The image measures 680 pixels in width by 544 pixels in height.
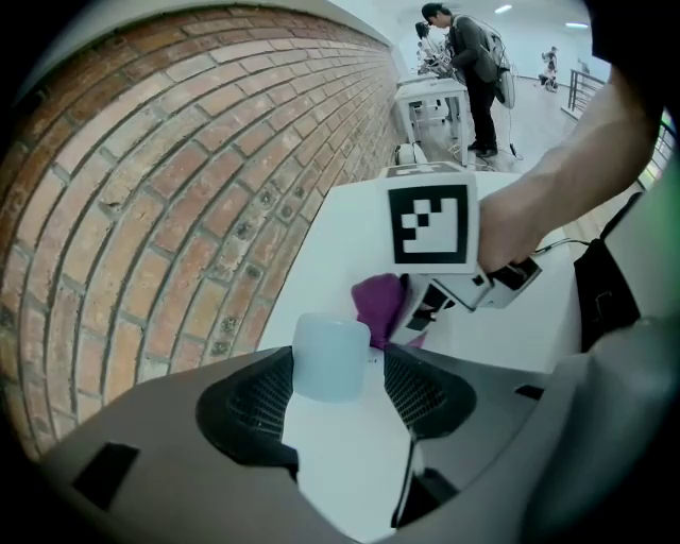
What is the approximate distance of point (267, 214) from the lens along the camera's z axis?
34.4cm

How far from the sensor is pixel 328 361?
0.283ft

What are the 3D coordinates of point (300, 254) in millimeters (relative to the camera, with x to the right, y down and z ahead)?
(-102, -45, 429)

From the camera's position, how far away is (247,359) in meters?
0.062

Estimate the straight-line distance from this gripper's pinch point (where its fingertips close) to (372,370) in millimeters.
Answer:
167

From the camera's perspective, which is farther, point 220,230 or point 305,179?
point 305,179

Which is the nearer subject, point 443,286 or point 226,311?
point 443,286

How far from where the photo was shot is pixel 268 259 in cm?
36.0

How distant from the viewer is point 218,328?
0.270m

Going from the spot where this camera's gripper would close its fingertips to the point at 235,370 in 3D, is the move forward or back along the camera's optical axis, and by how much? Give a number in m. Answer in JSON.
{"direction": "back", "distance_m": 0.059}

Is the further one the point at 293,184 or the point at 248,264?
the point at 293,184

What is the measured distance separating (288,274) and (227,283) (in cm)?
15.6

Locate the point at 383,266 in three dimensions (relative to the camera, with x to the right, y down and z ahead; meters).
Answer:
(0.091, -0.010, 0.316)

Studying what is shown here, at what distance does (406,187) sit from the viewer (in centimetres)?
8.7

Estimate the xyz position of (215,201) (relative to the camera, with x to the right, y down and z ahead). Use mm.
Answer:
(-231, -132, 246)

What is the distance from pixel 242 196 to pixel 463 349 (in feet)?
1.593

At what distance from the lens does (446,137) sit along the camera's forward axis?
5.146 feet

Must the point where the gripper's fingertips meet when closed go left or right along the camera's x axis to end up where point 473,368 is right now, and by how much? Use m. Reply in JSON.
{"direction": "right", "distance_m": 0.046}

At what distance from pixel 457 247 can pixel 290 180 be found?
1.392 feet

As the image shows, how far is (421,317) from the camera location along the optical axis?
5.60 inches

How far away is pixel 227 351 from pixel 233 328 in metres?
0.052

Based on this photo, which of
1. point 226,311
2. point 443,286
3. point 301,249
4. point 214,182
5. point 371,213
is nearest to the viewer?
point 443,286

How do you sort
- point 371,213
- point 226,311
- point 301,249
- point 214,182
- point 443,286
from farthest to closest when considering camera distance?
point 301,249 > point 371,213 > point 226,311 > point 214,182 > point 443,286

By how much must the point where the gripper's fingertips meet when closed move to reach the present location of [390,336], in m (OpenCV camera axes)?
(0.057, 0.028, 0.076)

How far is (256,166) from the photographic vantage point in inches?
11.85

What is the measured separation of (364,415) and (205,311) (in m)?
0.334

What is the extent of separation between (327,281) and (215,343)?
0.275m
